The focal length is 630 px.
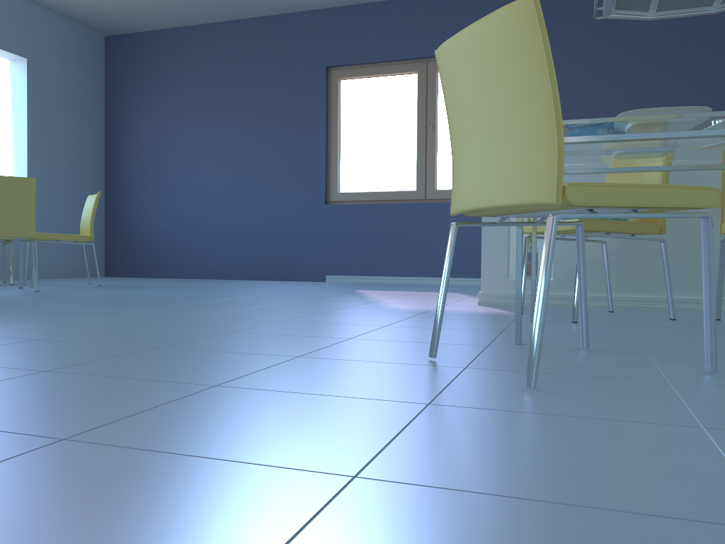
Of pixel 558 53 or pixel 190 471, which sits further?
pixel 558 53

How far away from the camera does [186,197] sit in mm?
6244

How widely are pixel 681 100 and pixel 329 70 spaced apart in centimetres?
297

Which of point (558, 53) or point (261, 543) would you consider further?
point (558, 53)

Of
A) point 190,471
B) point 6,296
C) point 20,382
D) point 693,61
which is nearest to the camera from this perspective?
point 190,471

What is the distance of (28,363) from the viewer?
1341mm

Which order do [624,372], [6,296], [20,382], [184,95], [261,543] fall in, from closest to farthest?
[261,543]
[20,382]
[624,372]
[6,296]
[184,95]

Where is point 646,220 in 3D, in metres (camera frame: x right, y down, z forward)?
(1.12, -0.20, 2.48)

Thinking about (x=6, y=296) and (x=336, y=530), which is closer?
(x=336, y=530)

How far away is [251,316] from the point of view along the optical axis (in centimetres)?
243

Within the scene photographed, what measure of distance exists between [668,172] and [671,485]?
205cm

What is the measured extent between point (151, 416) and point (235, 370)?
379mm

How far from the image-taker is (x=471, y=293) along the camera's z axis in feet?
13.6

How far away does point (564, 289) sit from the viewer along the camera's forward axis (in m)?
3.01

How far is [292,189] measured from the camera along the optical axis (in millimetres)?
5870

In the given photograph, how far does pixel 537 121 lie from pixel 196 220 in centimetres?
544

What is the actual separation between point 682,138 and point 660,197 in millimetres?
477

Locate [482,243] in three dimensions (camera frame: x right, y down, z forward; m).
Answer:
(0.60, -0.14, 3.13)

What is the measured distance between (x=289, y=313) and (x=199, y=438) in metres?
1.77

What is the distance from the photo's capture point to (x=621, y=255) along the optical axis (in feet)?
9.61

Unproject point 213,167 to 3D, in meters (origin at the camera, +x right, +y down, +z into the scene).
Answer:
(-1.46, -1.02, 6.14)

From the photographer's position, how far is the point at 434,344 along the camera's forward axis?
143cm

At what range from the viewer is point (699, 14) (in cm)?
334
